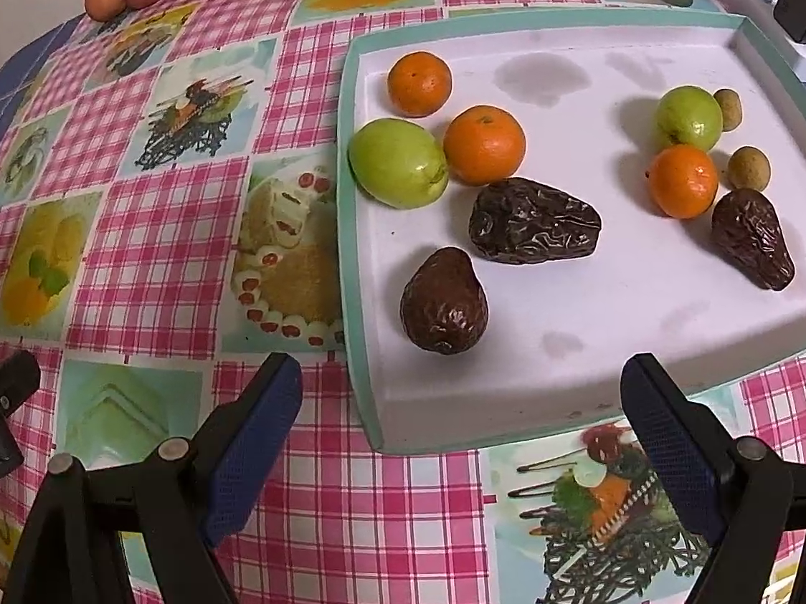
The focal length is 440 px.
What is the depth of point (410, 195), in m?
0.198
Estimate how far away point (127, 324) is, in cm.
19.4
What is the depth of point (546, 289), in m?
0.195
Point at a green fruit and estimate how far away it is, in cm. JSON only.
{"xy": [398, 162], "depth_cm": 19.2}
